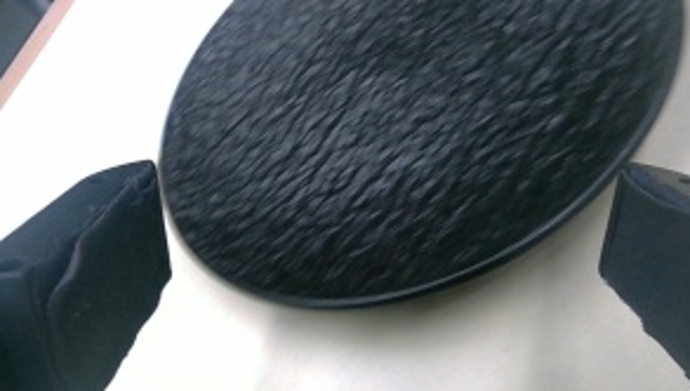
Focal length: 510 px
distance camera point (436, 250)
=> approximately 5.9 inches
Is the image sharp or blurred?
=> The image is somewhat blurred.
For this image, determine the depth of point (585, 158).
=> approximately 5.7 inches
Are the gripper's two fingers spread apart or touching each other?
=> The two fingers are spread apart.
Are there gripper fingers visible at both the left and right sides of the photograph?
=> Yes, on both sides.
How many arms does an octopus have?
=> An octopus has eight arms.
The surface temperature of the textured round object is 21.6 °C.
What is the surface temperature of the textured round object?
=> It is 21.6 °C.
